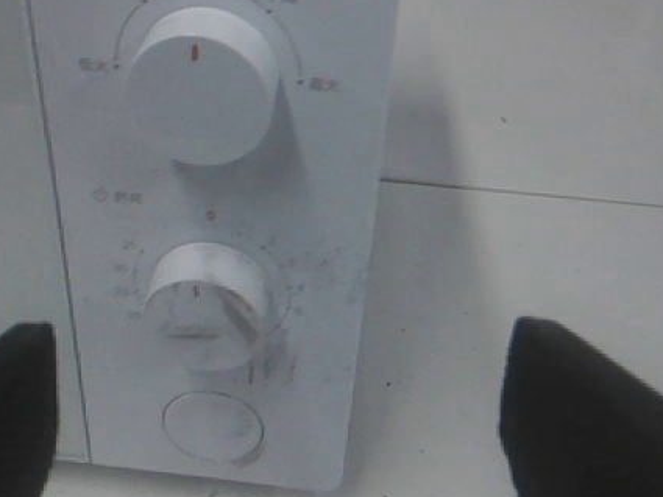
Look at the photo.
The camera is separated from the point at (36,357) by 10.7 cm.
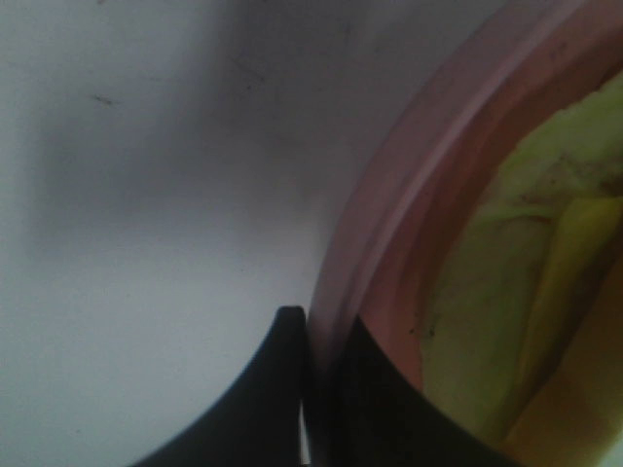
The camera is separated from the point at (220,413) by 7.2 cm.
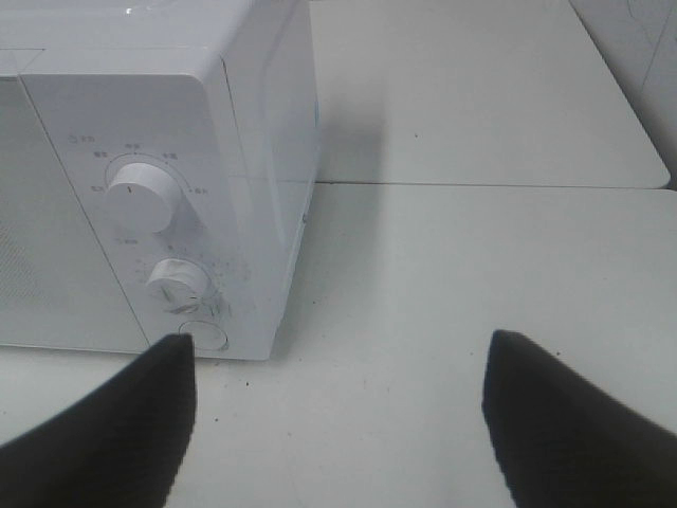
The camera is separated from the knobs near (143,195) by 28.2 cm.
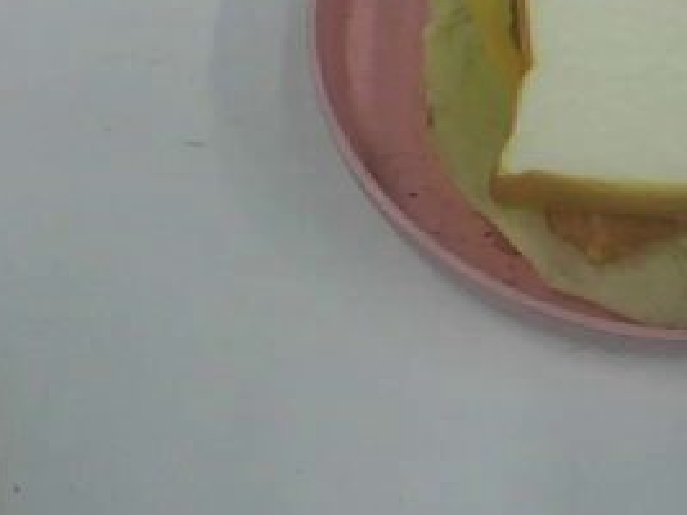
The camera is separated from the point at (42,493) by 37.1 cm.
